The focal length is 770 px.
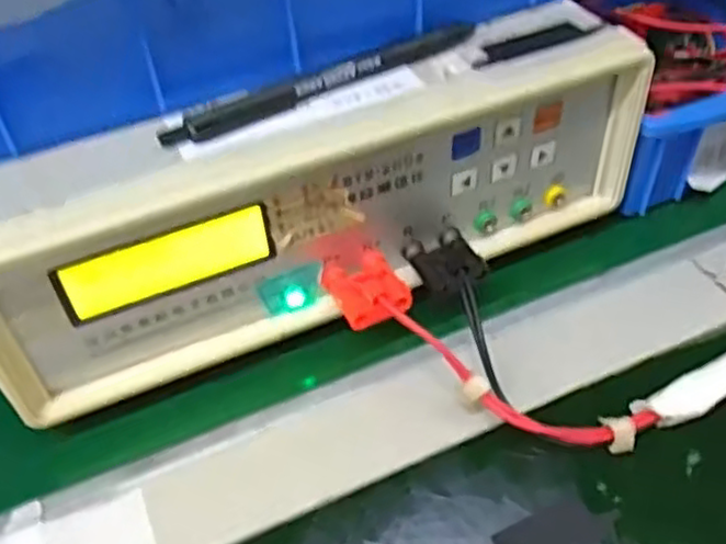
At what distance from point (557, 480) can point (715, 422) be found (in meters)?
0.07

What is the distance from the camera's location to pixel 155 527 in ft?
0.94

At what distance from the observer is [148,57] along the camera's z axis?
10.97 inches

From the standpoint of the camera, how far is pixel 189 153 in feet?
0.92

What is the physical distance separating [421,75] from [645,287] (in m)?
0.15

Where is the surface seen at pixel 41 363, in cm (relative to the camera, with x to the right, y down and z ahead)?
(-12.3, 3.5, 29.5)

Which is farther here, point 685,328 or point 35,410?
point 685,328

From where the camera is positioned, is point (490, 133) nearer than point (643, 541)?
No

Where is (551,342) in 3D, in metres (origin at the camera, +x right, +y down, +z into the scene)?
(0.082, 0.031, 0.338)

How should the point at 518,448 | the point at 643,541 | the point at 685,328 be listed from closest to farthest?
the point at 643,541 < the point at 518,448 < the point at 685,328

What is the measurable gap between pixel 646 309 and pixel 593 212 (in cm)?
5.4

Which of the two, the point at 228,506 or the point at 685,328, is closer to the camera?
the point at 228,506

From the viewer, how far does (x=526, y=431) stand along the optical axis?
305 mm

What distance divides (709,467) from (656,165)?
0.14 m

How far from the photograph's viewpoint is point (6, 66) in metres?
0.26

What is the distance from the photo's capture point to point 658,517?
0.28 m

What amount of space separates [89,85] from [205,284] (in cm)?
8.6

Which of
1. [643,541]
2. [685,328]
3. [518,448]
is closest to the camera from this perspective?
[643,541]

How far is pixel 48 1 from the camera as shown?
25.5 cm

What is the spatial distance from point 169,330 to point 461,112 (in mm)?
145

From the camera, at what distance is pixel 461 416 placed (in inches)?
12.28

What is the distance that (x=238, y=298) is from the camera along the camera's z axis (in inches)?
12.51

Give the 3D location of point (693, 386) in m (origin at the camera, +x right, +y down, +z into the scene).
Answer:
(0.132, 0.046, 0.307)
